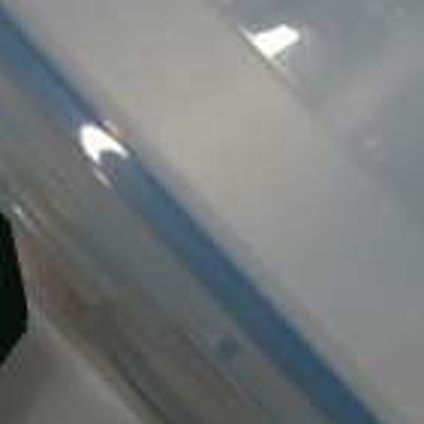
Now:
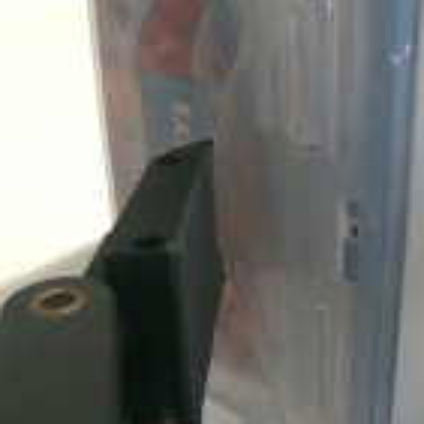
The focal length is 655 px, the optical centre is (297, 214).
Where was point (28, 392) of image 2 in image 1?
on the gripper
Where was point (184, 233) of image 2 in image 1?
on the gripper
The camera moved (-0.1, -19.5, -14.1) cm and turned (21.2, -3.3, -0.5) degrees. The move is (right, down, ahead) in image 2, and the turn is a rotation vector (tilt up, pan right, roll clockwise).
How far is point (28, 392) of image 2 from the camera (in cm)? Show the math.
In image 1: it moves with the camera, so can't triangulate
Depth ≈ 6.1 cm
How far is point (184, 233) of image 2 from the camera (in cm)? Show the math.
In image 1: it moves with the camera, so can't triangulate
Depth ≈ 8.6 cm
